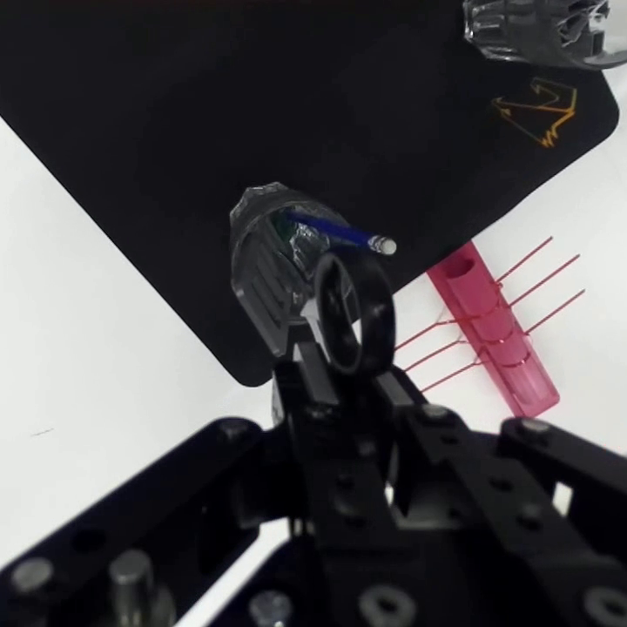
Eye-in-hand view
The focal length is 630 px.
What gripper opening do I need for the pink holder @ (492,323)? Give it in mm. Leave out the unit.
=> 44
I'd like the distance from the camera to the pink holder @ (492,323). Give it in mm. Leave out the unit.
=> 528
